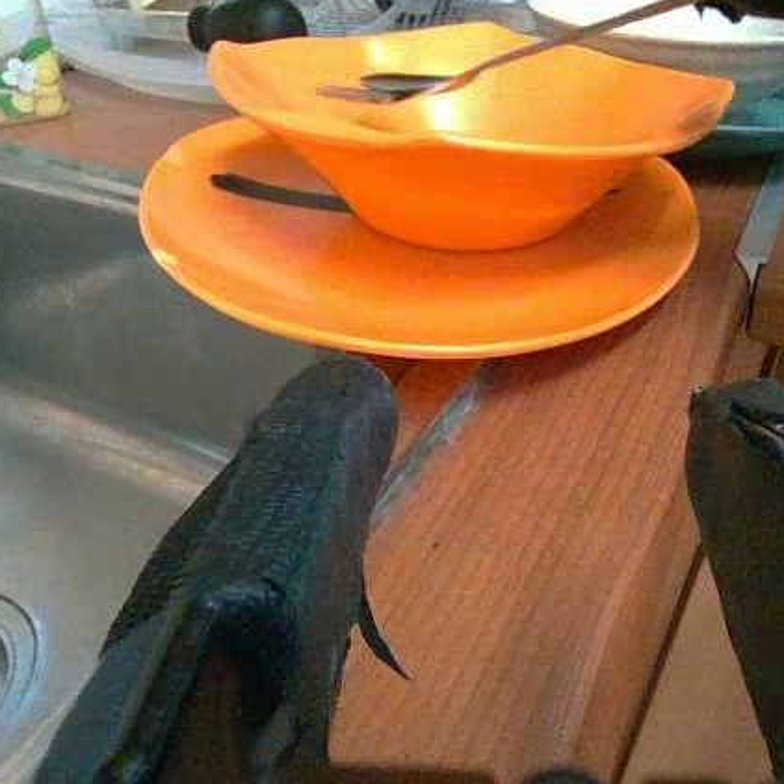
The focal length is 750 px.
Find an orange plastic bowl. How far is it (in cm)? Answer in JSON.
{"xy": [487, 166], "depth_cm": 22.0}
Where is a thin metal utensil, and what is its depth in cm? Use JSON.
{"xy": [383, 86], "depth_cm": 34.7}
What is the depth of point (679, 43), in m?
0.34
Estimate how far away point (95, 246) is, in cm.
36.0
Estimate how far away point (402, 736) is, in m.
0.14
